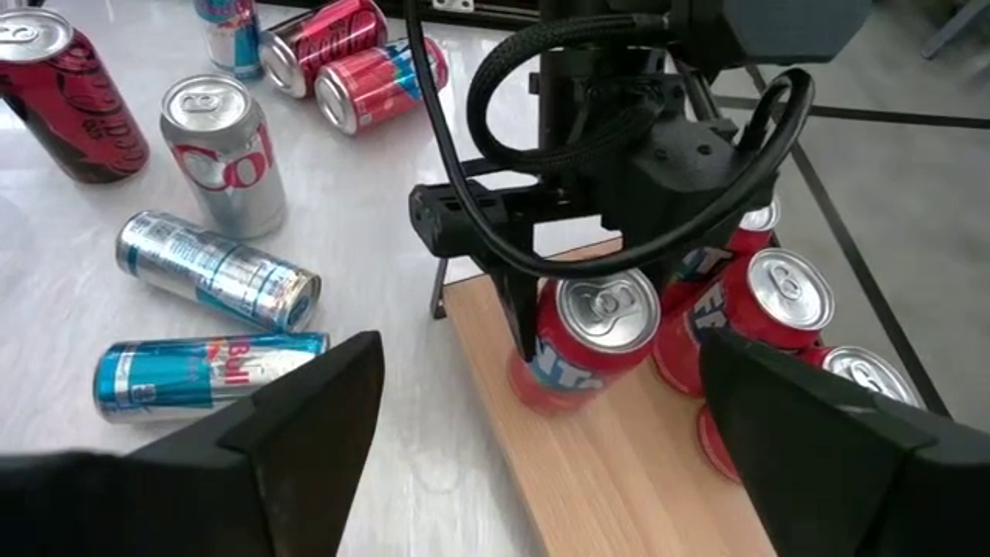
The horizontal offset in the image from the tool tip to the silver can at x=214, y=129 is 19.1 cm to the left.
The arm's lateral step to align the jaws with the red Fanta can at x=599, y=311 is 4.4 cm to the right.
The remaining forward travel before the fingers are even with the silver can at x=214, y=129 is 24.2 cm.
For the jaws to point directly at the silver can at x=214, y=129, the camera frame direction is up.
